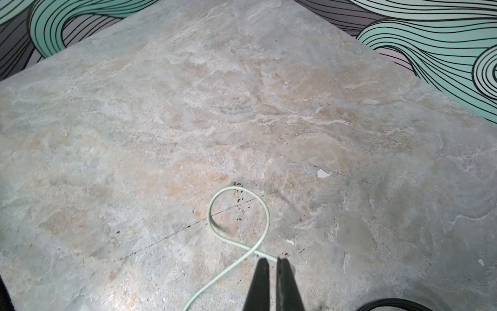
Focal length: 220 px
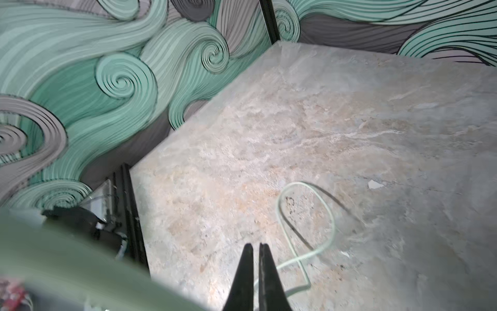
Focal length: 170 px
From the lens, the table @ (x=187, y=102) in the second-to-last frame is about 43.2 cm away.
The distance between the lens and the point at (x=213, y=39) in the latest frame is 60.9 cm.
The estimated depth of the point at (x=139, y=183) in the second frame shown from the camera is 52.4 cm.
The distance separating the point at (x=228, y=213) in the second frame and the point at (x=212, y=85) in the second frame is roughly 50.0 cm.
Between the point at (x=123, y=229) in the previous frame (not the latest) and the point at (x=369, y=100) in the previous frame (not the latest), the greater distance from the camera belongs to the point at (x=369, y=100) in the previous frame (not the latest).
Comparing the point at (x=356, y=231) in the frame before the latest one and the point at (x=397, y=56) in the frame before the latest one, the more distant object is the point at (x=397, y=56) in the frame before the latest one.
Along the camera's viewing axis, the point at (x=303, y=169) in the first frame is 36.3 cm out.
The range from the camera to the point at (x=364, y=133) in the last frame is 33.9 cm.
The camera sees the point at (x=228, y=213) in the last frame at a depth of 35.3 cm.
